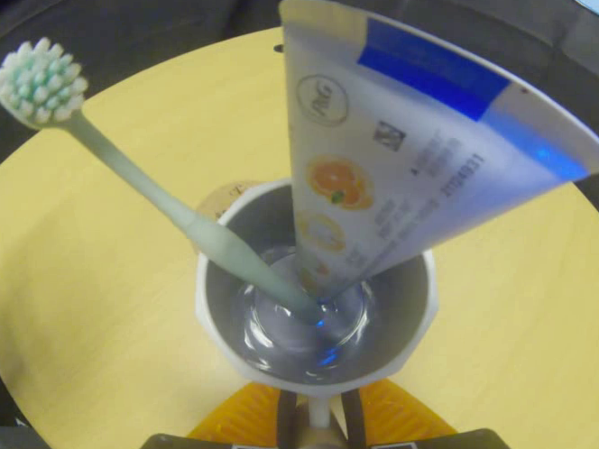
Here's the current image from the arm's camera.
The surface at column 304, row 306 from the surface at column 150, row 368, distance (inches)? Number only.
6.3
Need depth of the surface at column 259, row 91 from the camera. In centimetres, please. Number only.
34.6
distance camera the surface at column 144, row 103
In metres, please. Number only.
0.337
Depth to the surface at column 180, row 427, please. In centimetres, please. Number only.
15.4
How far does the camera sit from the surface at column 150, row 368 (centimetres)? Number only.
17.8
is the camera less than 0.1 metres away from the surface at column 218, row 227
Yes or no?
yes
